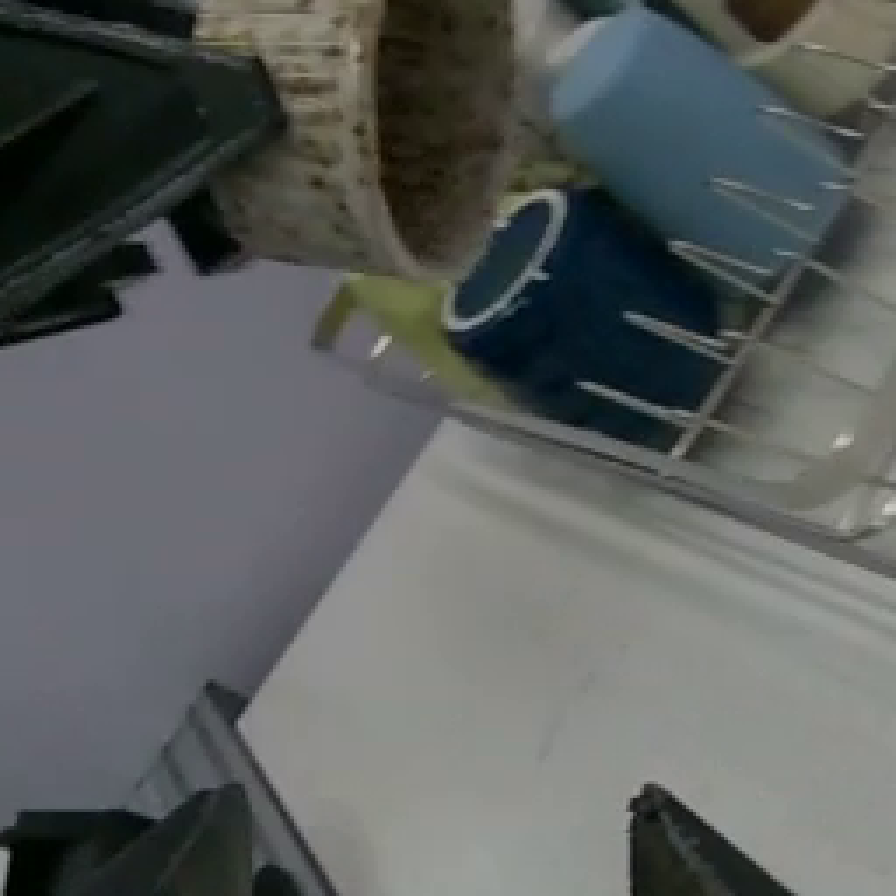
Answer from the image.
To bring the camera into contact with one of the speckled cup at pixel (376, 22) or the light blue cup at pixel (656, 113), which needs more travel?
The light blue cup.
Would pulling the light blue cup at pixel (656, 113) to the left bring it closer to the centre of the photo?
Yes.
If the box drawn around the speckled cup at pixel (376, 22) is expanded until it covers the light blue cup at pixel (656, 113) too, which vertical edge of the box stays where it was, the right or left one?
Left.
